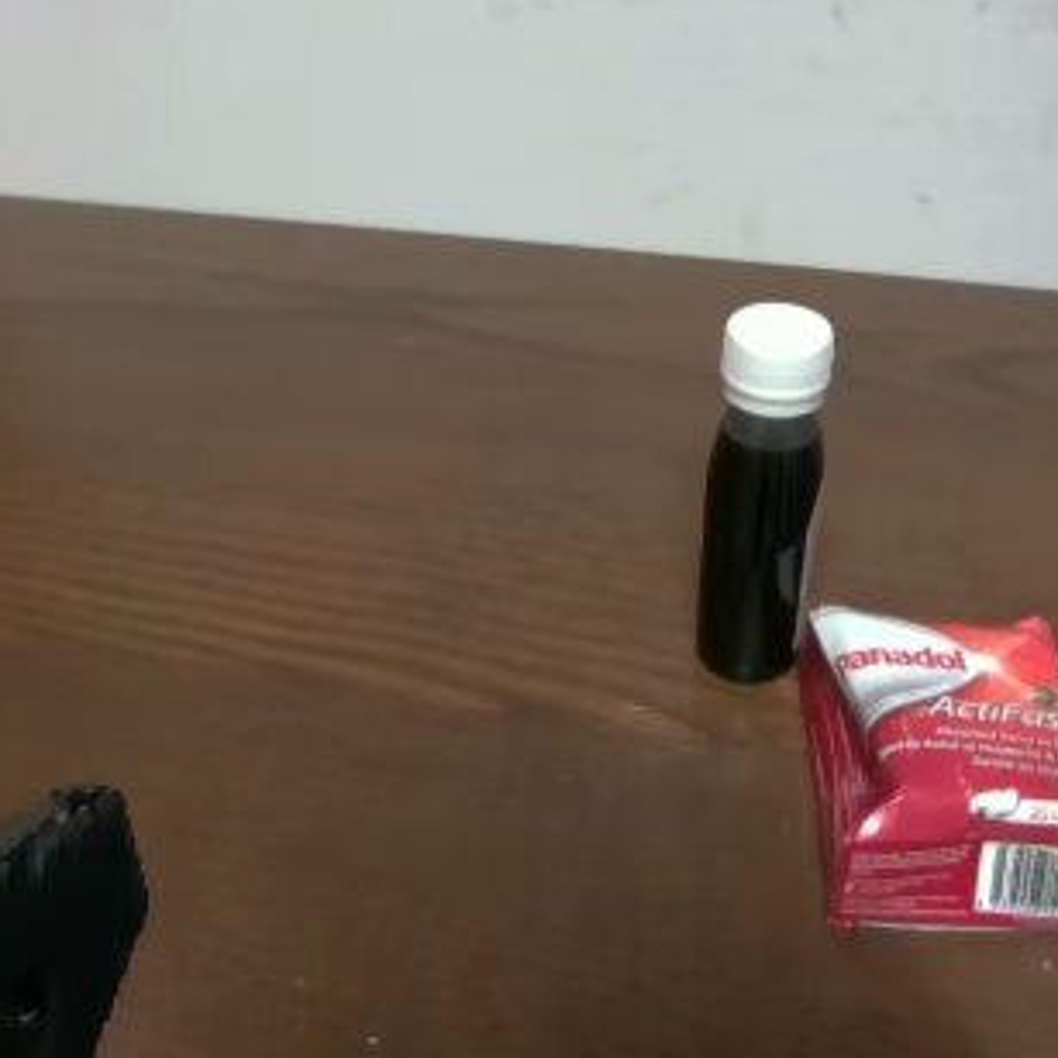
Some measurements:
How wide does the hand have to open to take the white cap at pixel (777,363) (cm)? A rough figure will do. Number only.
3
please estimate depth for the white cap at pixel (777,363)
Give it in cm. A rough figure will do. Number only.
30
